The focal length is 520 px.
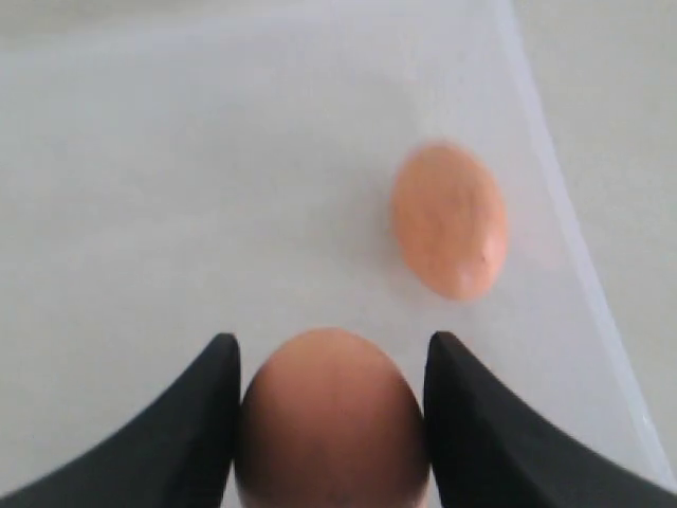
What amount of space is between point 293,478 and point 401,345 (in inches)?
5.46

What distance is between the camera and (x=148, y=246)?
0.761ft

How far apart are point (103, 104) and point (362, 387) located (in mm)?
199

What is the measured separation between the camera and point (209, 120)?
0.242 m

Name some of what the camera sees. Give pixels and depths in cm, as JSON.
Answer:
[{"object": "box floor", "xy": [191, 148], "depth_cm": 24.0}]

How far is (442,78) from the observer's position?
0.252 m

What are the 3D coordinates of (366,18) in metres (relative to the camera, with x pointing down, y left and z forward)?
(-0.105, -0.014, 0.256)

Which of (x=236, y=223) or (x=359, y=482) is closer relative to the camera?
(x=359, y=482)

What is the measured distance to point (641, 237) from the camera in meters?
0.242

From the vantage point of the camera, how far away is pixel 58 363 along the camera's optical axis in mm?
222

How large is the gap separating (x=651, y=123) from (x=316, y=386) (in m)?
0.235

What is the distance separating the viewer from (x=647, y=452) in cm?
21.9

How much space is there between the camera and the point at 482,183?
0.644 feet

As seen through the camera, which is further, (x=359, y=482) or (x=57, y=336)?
(x=57, y=336)

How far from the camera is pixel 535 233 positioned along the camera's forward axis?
240 millimetres

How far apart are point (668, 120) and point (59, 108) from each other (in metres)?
0.288

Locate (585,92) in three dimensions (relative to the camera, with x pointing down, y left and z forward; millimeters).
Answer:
(-68, -121, 257)
